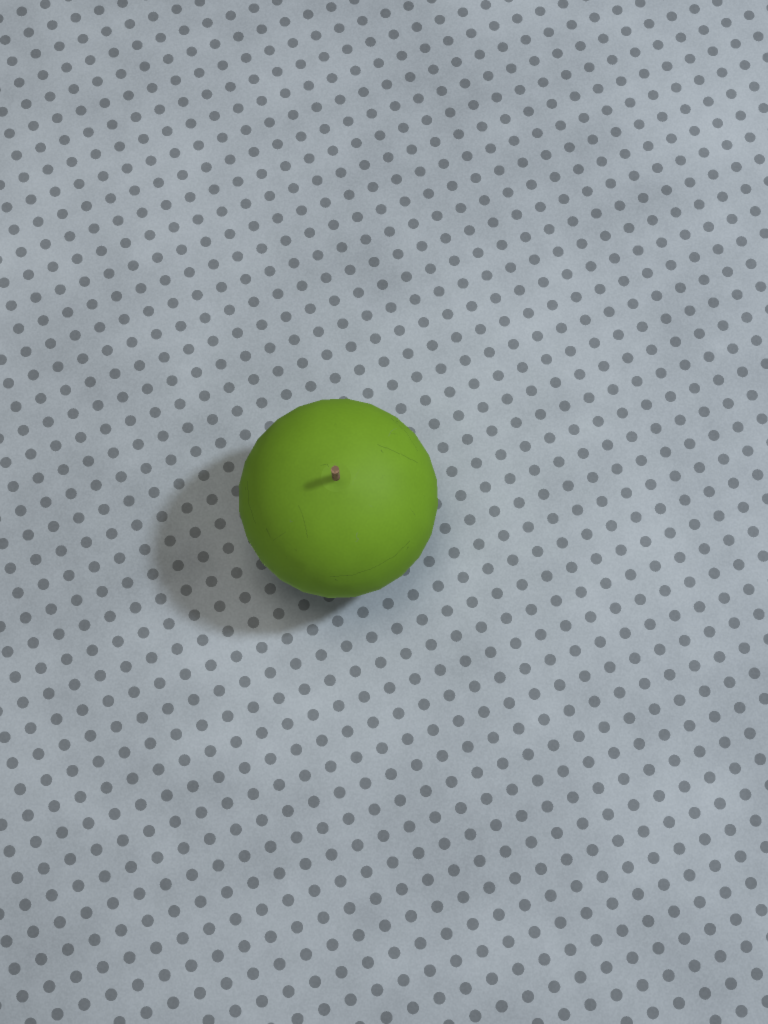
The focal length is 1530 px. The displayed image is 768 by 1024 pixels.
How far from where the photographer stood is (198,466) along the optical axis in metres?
0.542

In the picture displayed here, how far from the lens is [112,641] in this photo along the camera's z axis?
0.529m

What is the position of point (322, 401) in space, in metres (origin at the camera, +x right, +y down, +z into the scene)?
(-0.020, -0.036, 0.501)

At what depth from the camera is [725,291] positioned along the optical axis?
556 millimetres

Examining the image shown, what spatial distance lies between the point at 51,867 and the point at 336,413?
18.0 centimetres

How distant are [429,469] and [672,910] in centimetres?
16.9

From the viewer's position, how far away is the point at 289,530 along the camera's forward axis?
0.482 meters

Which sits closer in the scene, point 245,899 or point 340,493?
point 340,493

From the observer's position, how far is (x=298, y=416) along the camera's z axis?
0.494m

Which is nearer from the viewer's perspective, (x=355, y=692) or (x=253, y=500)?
(x=253, y=500)

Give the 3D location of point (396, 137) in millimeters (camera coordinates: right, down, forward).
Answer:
(5, -139, 569)

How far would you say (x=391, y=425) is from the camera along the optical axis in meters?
0.494

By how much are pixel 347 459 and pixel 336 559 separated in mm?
32

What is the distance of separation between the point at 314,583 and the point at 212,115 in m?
0.192

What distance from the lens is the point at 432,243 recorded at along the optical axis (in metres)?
0.560

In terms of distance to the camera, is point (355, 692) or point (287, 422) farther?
point (355, 692)

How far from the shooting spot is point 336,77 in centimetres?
57.3

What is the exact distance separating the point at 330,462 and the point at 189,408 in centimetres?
8.8

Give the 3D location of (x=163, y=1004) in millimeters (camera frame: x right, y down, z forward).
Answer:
(-73, 162, 505)

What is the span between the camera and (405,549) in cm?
49.1

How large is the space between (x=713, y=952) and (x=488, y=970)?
0.246 ft
